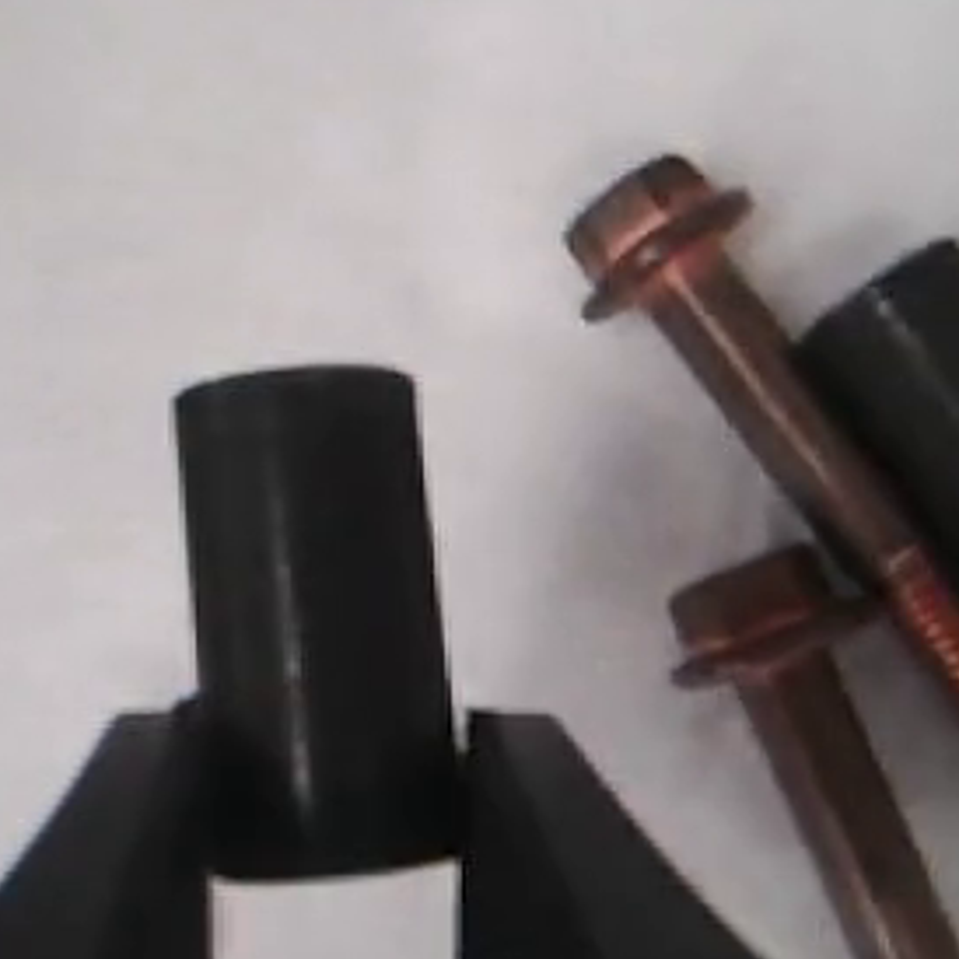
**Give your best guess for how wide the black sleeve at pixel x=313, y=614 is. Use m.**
0.017 m

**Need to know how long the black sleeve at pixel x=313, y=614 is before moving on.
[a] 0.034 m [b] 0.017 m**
[a] 0.034 m

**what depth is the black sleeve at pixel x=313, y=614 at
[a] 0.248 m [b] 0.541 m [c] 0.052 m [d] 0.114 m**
[d] 0.114 m

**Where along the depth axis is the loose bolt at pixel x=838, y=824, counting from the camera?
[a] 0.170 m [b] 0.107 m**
[a] 0.170 m

